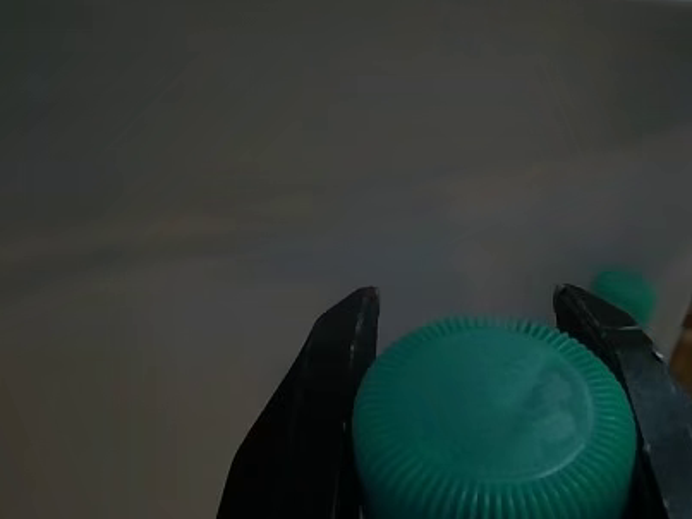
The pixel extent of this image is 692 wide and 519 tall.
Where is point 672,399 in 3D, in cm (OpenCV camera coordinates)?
(3.6, 1.5, 7.2)

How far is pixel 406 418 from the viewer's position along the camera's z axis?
68 millimetres

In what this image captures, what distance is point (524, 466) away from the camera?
63 mm

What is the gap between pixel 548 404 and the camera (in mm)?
67

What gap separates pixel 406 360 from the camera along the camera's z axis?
2.92 inches

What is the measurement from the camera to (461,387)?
0.230ft

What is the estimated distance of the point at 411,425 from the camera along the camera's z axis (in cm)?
6.8

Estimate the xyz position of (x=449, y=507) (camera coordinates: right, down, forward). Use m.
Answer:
(0.009, 0.023, 0.062)

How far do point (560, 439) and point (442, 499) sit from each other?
0.51 inches

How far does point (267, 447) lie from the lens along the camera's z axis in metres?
0.07

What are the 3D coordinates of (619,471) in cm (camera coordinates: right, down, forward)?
(2.6, 2.1, 6.4)

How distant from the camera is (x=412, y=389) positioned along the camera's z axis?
0.232 feet

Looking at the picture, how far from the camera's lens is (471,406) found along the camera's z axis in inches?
2.69
